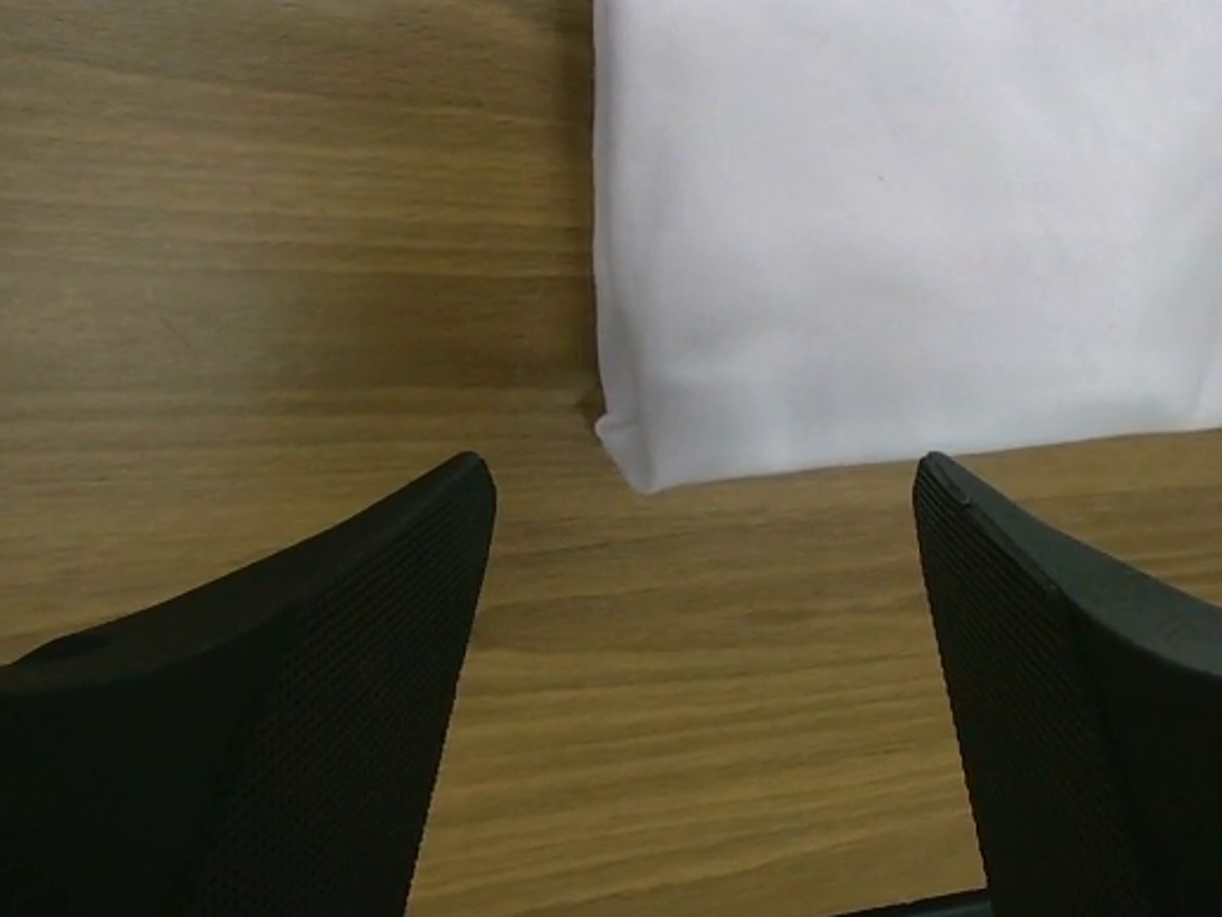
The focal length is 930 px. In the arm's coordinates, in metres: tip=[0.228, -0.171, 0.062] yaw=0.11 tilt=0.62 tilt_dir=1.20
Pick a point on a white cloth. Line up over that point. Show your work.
White cloth: pixel (1043, 112)
Spot straight below the gripper: (647, 401)
Gap right in the picture ≈ 0.087 m
Gap up in the picture ≈ 0.052 m
Picture right, in the arm's axes = (cos(yaw), sin(yaw)) = (cos(0.11), sin(0.11)) = (0.994, 0.110)
Picture up, in the arm's axes = (-sin(yaw), cos(yaw)) = (-0.110, 0.994)
Move = gap right * picture right + gap up * picture up = 0.087 * (0.994, 0.110) + 0.052 * (-0.110, 0.994) = (0.081, 0.061) m
Target = tip + move = (0.228, -0.171) + (0.081, 0.061) = (0.309, -0.110) m
Length of the move = sqrt(0.081^2 + 0.061^2) = 0.101 m
Lined up before the move (within 0.02 m)? 0.101 >= 0.02, so no
